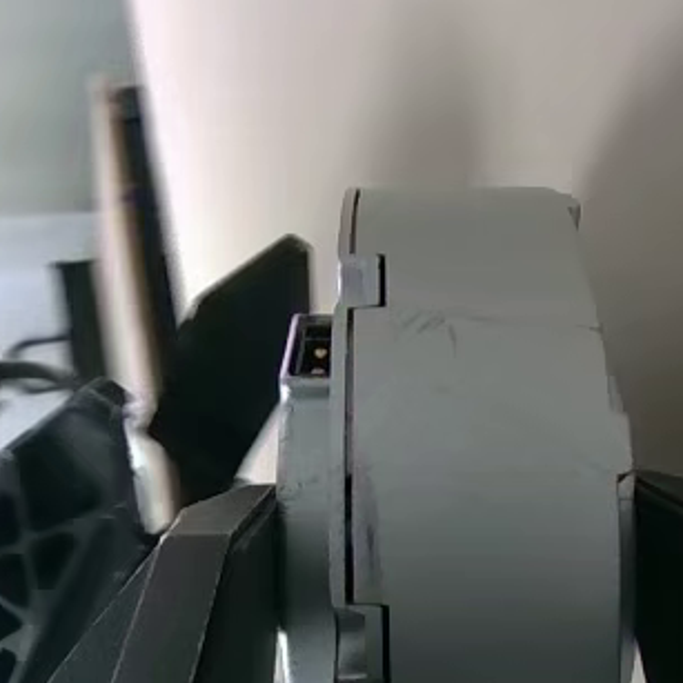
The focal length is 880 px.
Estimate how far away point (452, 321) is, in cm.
9.4
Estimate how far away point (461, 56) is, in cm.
17.3
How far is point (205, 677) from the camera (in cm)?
6.8
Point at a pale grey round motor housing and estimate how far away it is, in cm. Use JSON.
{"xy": [454, 434], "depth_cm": 8.5}
